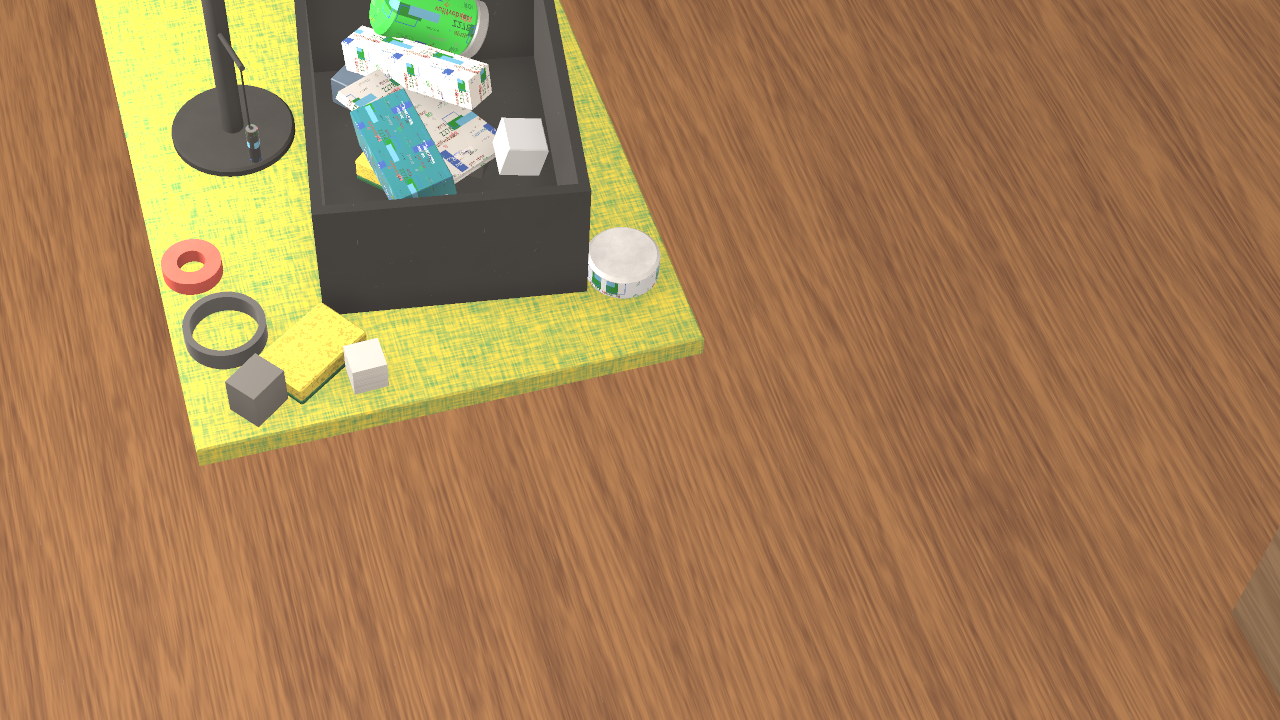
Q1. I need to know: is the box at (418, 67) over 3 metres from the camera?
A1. no

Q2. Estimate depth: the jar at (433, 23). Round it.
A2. About 2.3 metres from the camera.

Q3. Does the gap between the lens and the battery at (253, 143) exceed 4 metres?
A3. no

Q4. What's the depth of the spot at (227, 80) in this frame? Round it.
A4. About 2.3 metres from the camera.

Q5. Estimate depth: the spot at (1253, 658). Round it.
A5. 3.1 metres or so.

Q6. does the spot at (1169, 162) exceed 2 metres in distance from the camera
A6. yes

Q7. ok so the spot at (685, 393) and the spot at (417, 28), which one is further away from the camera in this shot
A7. The spot at (685, 393), I'd say.

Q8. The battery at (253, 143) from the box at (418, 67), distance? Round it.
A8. Just about 0.2 metres.

